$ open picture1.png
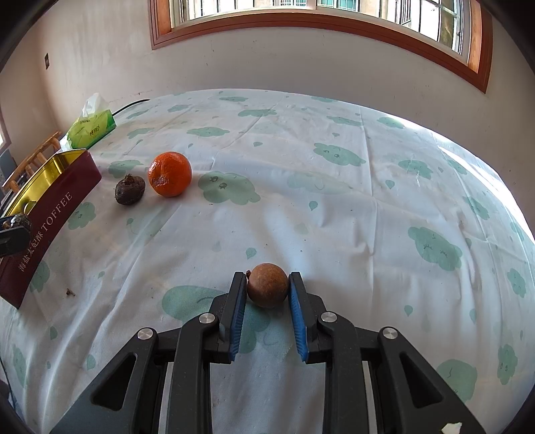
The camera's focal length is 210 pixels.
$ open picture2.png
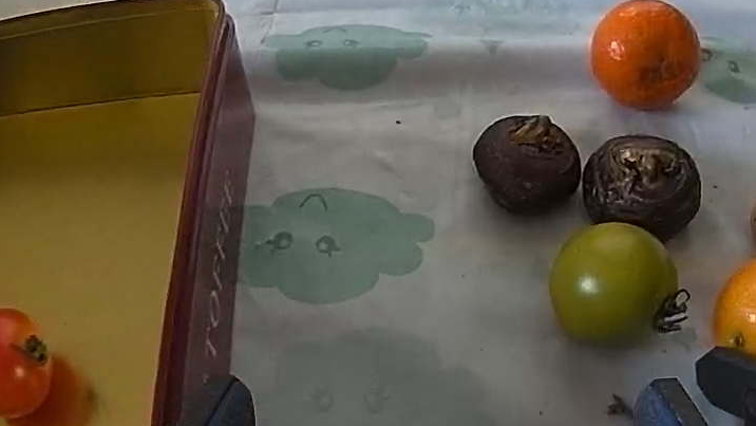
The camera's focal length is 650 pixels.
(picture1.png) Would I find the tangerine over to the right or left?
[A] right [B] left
B
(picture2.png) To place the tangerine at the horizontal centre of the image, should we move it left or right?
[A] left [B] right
A
